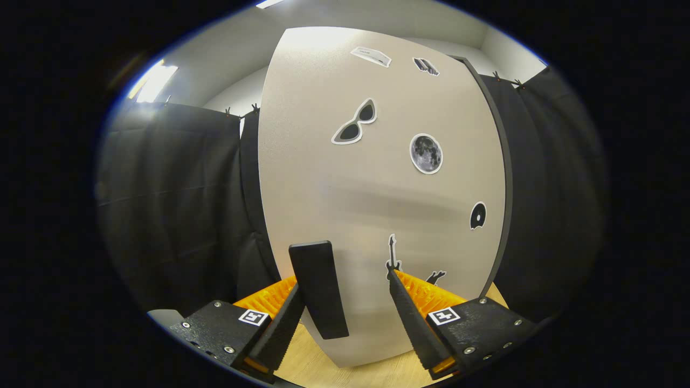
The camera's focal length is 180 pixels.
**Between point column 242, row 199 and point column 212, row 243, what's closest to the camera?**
Point column 212, row 243.

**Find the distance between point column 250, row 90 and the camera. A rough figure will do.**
Approximately 94 centimeters.

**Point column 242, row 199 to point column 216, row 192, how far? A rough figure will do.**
Approximately 19 centimeters.

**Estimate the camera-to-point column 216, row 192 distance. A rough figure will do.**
Approximately 78 centimeters.

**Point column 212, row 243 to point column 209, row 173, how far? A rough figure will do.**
Approximately 44 centimeters.

